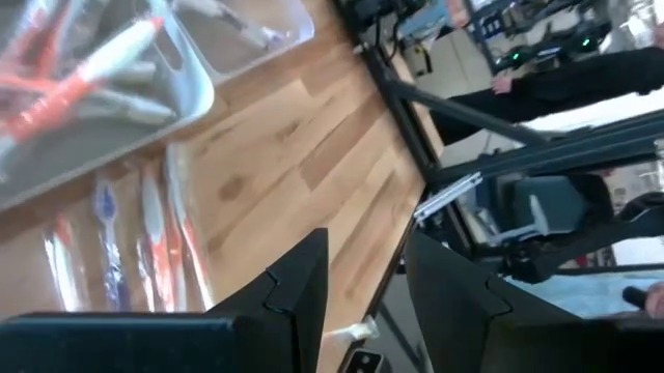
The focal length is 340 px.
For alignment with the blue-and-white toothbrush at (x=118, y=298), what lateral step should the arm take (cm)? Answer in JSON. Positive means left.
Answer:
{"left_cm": 16.9}
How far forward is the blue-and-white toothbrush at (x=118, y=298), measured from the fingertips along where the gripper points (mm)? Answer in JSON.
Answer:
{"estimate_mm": 106}
